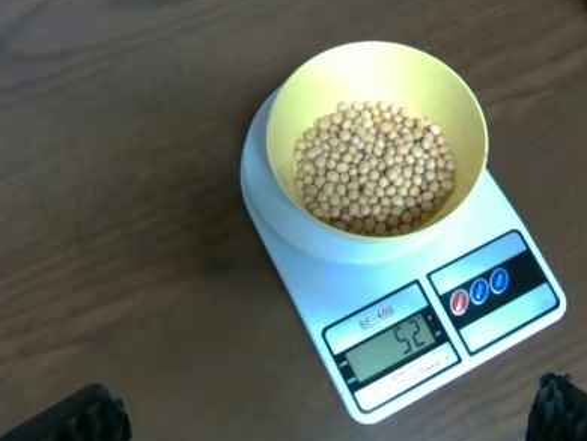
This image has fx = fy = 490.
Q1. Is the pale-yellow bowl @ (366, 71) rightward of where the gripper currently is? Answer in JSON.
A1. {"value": true}

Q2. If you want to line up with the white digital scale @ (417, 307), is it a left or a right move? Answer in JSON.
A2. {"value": "right"}

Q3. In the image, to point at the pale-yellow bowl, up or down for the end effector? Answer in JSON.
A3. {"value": "up"}

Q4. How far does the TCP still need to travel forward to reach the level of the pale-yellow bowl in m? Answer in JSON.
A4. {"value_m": 0.237}

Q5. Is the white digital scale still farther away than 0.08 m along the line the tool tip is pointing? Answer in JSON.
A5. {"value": true}

